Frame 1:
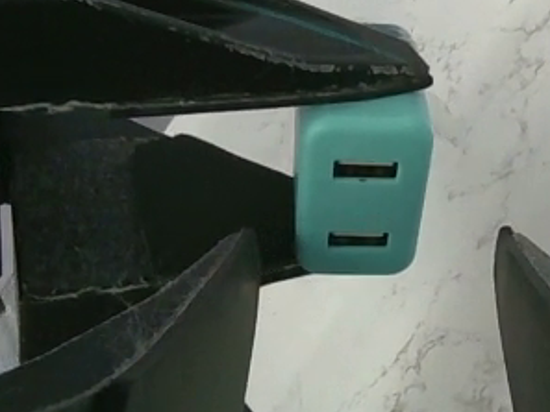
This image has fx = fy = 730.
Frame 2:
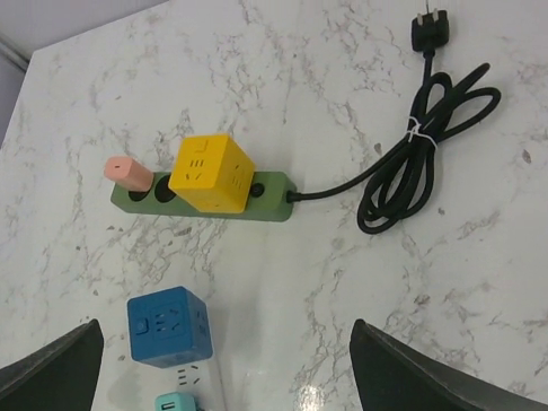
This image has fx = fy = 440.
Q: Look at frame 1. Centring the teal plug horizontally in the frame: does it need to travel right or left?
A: left
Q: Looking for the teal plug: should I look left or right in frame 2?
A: left
